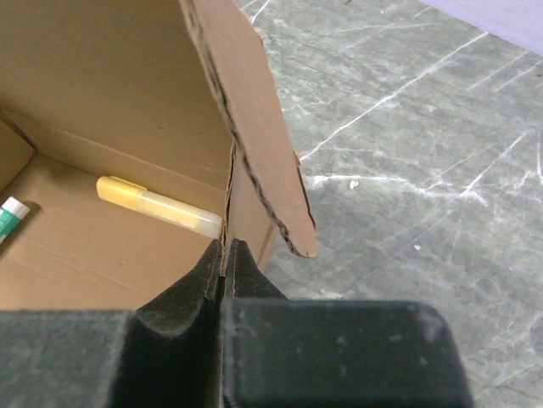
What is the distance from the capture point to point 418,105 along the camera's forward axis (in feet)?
1.256

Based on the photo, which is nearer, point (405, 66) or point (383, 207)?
point (383, 207)

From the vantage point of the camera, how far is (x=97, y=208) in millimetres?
323

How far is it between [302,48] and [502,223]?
264 mm

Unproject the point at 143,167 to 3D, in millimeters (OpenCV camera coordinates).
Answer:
(-97, -28, 273)

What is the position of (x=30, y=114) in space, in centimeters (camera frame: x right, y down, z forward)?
(-18.2, -6.8, 26.4)

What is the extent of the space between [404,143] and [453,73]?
4.28 inches

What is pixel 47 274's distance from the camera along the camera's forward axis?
29.8 centimetres

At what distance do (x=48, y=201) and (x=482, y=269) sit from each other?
15.13 inches

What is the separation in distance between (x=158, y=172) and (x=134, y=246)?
3.13 inches

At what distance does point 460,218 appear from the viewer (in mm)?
335

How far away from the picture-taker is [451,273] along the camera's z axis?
315 millimetres

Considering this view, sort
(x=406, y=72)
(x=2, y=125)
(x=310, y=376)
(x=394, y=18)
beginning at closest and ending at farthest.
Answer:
(x=310, y=376) < (x=2, y=125) < (x=406, y=72) < (x=394, y=18)

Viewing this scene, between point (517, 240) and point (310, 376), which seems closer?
point (310, 376)

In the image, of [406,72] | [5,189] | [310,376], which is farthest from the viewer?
[406,72]

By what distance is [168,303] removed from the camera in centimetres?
8.0

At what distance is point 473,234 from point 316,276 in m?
0.141

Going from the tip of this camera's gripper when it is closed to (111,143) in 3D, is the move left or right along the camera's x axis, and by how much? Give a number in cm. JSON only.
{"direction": "left", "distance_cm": 9.7}

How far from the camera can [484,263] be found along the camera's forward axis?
31.9 cm

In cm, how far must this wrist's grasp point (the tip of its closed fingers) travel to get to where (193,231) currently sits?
17.5

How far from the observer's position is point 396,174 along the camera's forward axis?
350 mm

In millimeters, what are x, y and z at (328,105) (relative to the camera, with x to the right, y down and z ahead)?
(57, -100, 380)

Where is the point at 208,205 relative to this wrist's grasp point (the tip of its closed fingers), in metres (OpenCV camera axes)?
(-0.034, -0.017, 0.145)

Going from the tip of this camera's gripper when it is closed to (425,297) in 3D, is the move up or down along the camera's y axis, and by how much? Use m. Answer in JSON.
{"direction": "down", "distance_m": 0.058}

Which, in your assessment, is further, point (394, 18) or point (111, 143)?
point (394, 18)

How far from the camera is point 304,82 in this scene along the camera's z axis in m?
0.391

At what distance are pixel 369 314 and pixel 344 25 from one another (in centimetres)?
45.2
